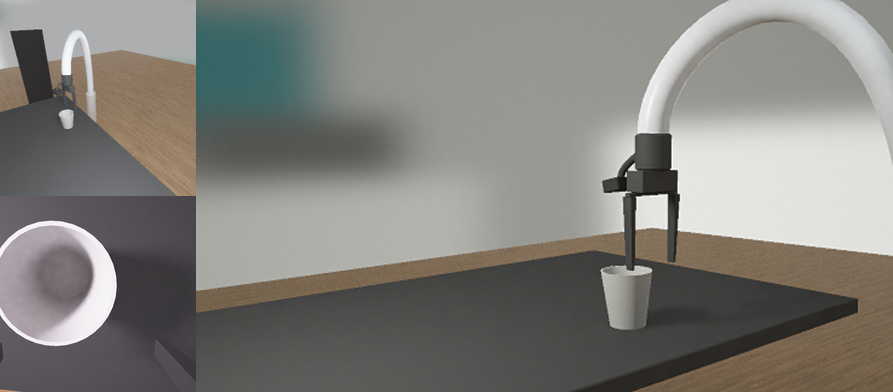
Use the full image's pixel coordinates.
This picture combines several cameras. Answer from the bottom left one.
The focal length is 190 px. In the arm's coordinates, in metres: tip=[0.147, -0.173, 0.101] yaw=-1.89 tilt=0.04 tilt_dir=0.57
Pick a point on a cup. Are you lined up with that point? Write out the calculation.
Cup: pixel (53, 283)
Spot straight below the gripper: (80, 307)
Offset right in the image ≈ -0.032 m
Offset up in the image ≈ 0.032 m
Image right, in the arm's axes = (cos(yaw), sin(yaw)) = (cos(-1.89), sin(-1.89)) = (-0.314, -0.949)
Image up, in the arm's axes = (-sin(yaw), cos(yaw)) = (0.949, -0.314)
Move = offset right * image right + offset up * image up = -0.032 * (-0.314, -0.949) + 0.032 * (0.949, -0.314) = (0.040, 0.020) m
New position = tip + move = (0.147, -0.173) + (0.040, 0.020) = (0.187, -0.153) m
Distance to move = sqrt(0.040^2 + 0.020^2) = 0.045 m
Lined up (within 0.02 m)? 0.045 >= 0.02, so no
